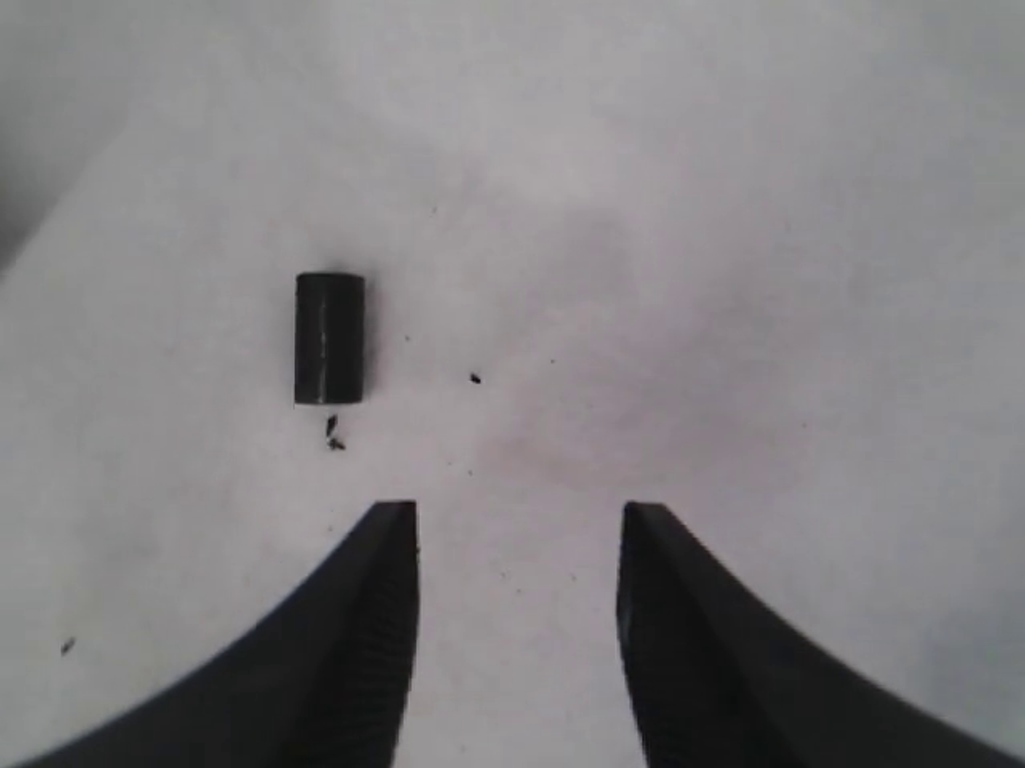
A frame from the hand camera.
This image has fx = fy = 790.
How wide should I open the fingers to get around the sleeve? roughly 2.0 cm
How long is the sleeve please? 3.8 cm, roughly.
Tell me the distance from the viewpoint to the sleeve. It's roughly 22.6 cm from the lens.
